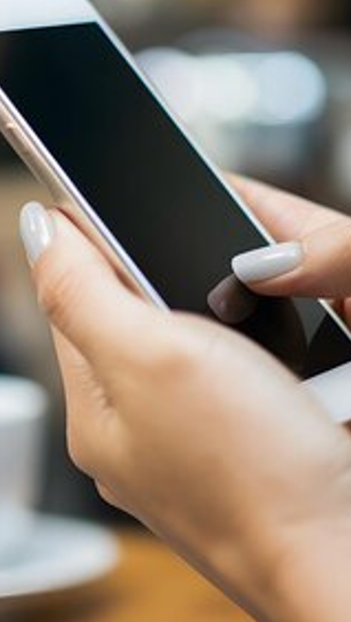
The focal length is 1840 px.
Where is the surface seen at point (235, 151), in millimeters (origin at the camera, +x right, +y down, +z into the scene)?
(173, -464, 5334)

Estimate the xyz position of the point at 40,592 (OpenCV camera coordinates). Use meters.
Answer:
(-0.08, 0.17, 1.11)

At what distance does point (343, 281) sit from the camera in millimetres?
810

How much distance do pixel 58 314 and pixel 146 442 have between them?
72 millimetres

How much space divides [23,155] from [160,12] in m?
5.17

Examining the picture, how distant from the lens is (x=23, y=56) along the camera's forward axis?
925 mm

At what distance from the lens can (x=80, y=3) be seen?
101 cm

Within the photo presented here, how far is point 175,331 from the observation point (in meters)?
0.67

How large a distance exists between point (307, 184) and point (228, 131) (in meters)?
0.28

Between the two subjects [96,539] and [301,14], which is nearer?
[96,539]

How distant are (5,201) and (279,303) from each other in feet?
11.7

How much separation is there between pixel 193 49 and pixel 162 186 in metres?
5.02

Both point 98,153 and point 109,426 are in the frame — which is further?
point 98,153

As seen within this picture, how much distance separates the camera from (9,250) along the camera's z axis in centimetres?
421

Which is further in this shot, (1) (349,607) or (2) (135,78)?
(2) (135,78)

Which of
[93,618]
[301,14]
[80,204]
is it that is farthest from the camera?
[301,14]

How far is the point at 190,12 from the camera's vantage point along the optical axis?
6.02 m

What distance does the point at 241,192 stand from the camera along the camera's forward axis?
999 mm

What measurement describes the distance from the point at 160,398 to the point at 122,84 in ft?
1.10

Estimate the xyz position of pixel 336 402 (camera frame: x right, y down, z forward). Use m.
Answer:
(0.08, 0.04, 0.88)

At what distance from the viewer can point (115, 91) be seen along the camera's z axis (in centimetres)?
96

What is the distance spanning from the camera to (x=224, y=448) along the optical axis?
2.13 feet

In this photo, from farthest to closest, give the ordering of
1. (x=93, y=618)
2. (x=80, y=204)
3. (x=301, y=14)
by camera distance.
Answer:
(x=301, y=14), (x=93, y=618), (x=80, y=204)
